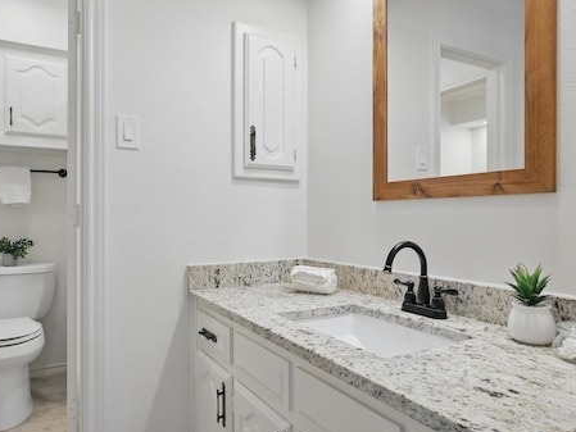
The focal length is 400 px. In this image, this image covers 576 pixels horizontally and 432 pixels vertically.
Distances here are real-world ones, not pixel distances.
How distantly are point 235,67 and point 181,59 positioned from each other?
227 mm

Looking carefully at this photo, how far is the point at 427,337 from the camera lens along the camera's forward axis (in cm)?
112

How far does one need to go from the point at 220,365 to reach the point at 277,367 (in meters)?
0.40

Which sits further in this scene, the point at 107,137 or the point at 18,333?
the point at 18,333

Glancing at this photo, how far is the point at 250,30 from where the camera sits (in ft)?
5.70

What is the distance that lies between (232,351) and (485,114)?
1.04 meters

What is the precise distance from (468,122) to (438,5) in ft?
1.38

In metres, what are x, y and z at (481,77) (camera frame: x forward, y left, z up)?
(1.21, -0.56, 0.40)

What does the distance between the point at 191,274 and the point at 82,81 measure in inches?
32.5

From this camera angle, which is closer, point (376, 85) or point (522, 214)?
point (522, 214)

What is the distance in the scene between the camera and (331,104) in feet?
5.81

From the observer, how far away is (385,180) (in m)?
1.51

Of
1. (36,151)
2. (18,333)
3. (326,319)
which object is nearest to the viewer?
(326,319)

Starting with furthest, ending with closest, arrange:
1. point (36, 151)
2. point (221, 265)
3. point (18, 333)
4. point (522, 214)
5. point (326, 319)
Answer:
point (36, 151) → point (18, 333) → point (221, 265) → point (326, 319) → point (522, 214)

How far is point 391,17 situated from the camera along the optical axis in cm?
149

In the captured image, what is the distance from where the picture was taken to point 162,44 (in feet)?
5.11

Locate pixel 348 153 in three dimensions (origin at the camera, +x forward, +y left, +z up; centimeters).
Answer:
(169, -25, 26)

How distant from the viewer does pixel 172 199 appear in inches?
61.7

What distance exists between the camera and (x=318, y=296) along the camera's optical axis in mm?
1496

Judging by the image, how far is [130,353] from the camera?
1482 millimetres

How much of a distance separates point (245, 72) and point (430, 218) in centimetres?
96

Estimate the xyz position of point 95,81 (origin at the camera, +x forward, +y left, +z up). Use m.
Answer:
(1.42, 0.69, 0.48)

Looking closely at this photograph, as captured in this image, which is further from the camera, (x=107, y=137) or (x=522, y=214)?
(x=107, y=137)
